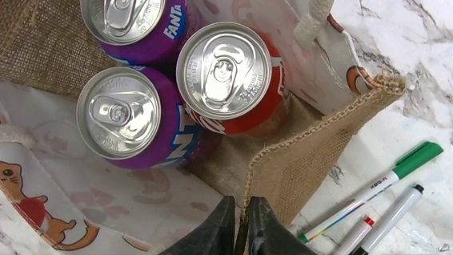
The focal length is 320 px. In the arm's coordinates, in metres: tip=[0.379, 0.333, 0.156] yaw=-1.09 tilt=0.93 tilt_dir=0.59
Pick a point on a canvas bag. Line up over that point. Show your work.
Canvas bag: at (136, 216)
Going straight down, the gripper lands at: (269, 188)
Error right in the image ≈ -0.077 m
Error up in the image ≈ -0.014 m
Image right, in the arm's axes = (cos(yaw), sin(yaw)) = (cos(-1.09), sin(-1.09)) = (0.462, -0.887)
Image up, in the arm's axes = (-sin(yaw), cos(yaw)) = (0.887, 0.462)
Move = error right * image right + error up * image up = -0.077 * (0.462, -0.887) + (-0.014) * (0.887, 0.462) = (-0.048, 0.062) m
New position = tip + move = (0.379, 0.333) + (-0.048, 0.062) = (0.331, 0.395) m
Distance to move = sqrt((-0.048)^2 + 0.062^2) = 0.078 m
Already lined up (within 0.02 m)? 0.078 >= 0.02, so no
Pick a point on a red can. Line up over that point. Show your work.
Red can: at (230, 70)
Going straight down, the gripper lands at: (269, 188)
Error right in the image ≈ -0.010 m
Error up in the image ≈ 0.069 m
Image right, in the arm's axes = (cos(yaw), sin(yaw)) = (cos(-1.09), sin(-1.09)) = (0.462, -0.887)
Image up, in the arm's axes = (-sin(yaw), cos(yaw)) = (0.887, 0.462)
Move = error right * image right + error up * image up = -0.010 * (0.462, -0.887) + 0.069 * (0.887, 0.462) = (0.057, 0.041) m
New position = tip + move = (0.379, 0.333) + (0.057, 0.041) = (0.436, 0.374) m
Distance to move = sqrt(0.057^2 + 0.041^2) = 0.070 m
Already lined up (within 0.02 m)? 0.070 >= 0.02, so no
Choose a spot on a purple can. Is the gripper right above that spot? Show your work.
Purple can: at (139, 14)
Going straight down, the gripper lands at: (269, 188)
Error right in the image ≈ -0.063 m
Error up in the image ≈ 0.105 m
Image right, in the arm's axes = (cos(yaw), sin(yaw)) = (cos(-1.09), sin(-1.09)) = (0.462, -0.887)
Image up, in the arm's axes = (-sin(yaw), cos(yaw)) = (0.887, 0.462)
Move = error right * image right + error up * image up = -0.063 * (0.462, -0.887) + 0.105 * (0.887, 0.462) = (0.064, 0.104) m
New position = tip + move = (0.379, 0.333) + (0.064, 0.104) = (0.443, 0.437) m
Distance to move = sqrt(0.064^2 + 0.104^2) = 0.122 m
Lined up (within 0.02 m)? 0.122 >= 0.02, so no
